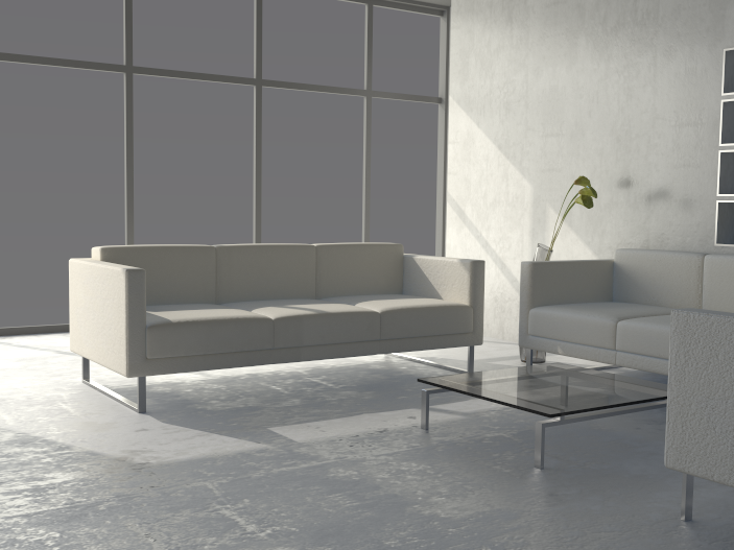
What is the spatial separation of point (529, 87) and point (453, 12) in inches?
38.3

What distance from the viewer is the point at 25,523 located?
248cm

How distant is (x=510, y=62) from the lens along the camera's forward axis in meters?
5.92

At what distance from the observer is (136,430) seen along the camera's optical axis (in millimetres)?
3504

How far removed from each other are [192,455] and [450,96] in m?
3.94

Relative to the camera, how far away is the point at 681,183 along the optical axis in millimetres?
4847

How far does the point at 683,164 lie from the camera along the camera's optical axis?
15.8 ft

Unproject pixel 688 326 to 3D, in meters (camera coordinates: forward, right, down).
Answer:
(2.43, 0.85, 0.14)

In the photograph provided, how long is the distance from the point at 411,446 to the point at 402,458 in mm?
171

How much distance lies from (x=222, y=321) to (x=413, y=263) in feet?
4.86

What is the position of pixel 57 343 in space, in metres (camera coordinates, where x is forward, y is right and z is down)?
(5.63, -1.86, 0.42)

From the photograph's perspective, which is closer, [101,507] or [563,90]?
[101,507]

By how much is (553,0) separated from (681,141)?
132cm

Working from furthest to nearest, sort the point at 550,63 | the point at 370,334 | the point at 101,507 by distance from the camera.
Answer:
the point at 550,63, the point at 370,334, the point at 101,507

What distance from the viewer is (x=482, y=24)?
20.1ft

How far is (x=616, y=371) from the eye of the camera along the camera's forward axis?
492cm

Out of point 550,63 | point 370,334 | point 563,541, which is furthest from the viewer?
point 550,63

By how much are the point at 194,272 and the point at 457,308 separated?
131 cm

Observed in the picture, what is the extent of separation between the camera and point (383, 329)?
4.40 metres

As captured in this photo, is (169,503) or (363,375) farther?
(363,375)

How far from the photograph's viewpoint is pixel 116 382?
4.44m

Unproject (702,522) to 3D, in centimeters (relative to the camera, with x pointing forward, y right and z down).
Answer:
(253, 93, 68)

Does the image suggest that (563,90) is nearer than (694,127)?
No
